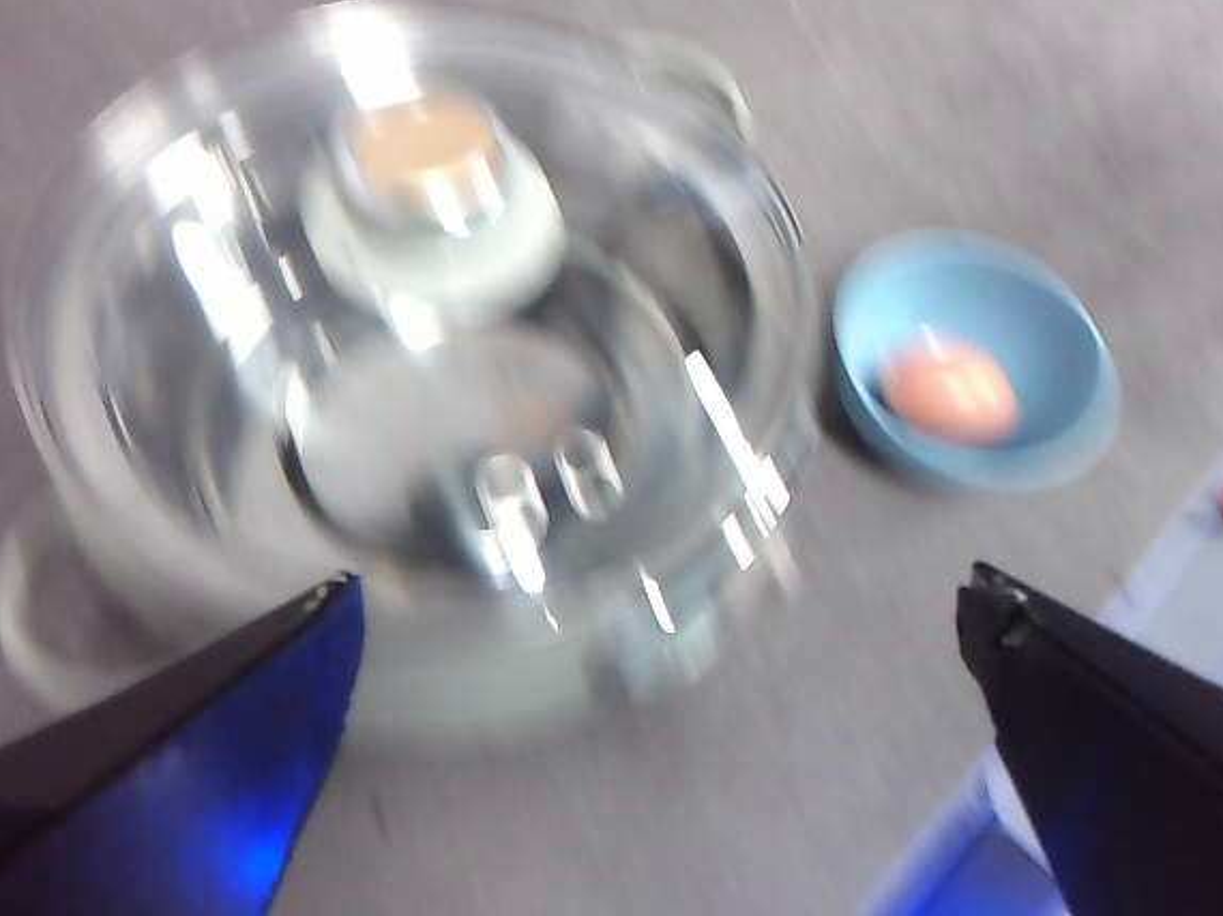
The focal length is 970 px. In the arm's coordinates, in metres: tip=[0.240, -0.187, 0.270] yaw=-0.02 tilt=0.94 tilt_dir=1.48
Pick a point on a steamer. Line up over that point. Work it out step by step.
Steamer: pixel (425, 638)
Where the gripper would land: (602, 872)
Error right in the picture ≈ -0.053 m
Error up in the picture ≈ 0.039 m
Picture right, in the arm's axes = (cos(yaw), sin(yaw)) = (cos(-0.02), sin(-0.02)) = (1.000, -0.020)
Picture up, in the arm's axes = (-sin(yaw), cos(yaw)) = (0.020, 1.000)
Move = error right × picture right + error up × picture up = -0.053 × (1.000, -0.020) + 0.039 × (0.020, 1.000) = (-0.052, 0.040) m
Goal = tip + move = (0.240, -0.187) + (-0.052, 0.040) = (0.188, -0.147) m
Length of the move = √((-0.052)² + 0.040²) = 0.066 m
Lined up before moving (within 0.02 m)? 0.066 ≥ 0.02, so no
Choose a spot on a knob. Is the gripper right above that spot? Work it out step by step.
Knob: pixel (425, 187)
Where the gripper would land: (602, 872)
Error right in the picture ≈ -0.057 m
Error up in the picture ≈ 0.137 m
Picture right, in the arm's axes = (cos(yaw), sin(yaw)) = (cos(-0.02), sin(-0.02)) = (1.000, -0.020)
Picture up, in the arm's axes = (-sin(yaw), cos(yaw)) = (0.020, 1.000)
Move = error right × picture right + error up × picture up = -0.057 × (1.000, -0.020) + 0.137 × (0.020, 1.000) = (-0.054, 0.138) m
Goal = tip + move = (0.240, -0.187) + (-0.054, 0.138) = (0.186, -0.049) m
Length of the move = √((-0.054)² + 0.138²) = 0.148 m
Lined up (within 0.02 m)? 0.148 ≥ 0.02, so no
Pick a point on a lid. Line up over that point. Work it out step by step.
Lid: pixel (202, 425)
Where the gripper would land: (602, 872)
Error right in the picture ≈ -0.145 m
Error up in the picture ≈ 0.129 m
Picture right, in the arm's axes = (cos(yaw), sin(yaw)) = (cos(-0.02), sin(-0.02)) = (1.000, -0.020)
Picture up, in the arm's axes = (-sin(yaw), cos(yaw)) = (0.020, 1.000)
Move = error right × picture right + error up × picture up = -0.145 × (1.000, -0.020) + 0.129 × (0.020, 1.000) = (-0.142, 0.132) m
Goal = tip + move = (0.240, -0.187) + (-0.142, 0.132) = (0.098, -0.055) m
Length of the move = √((-0.142)² + 0.132²) = 0.194 m
Lined up before moving (within 0.02 m)? 0.194 ≥ 0.02, so no
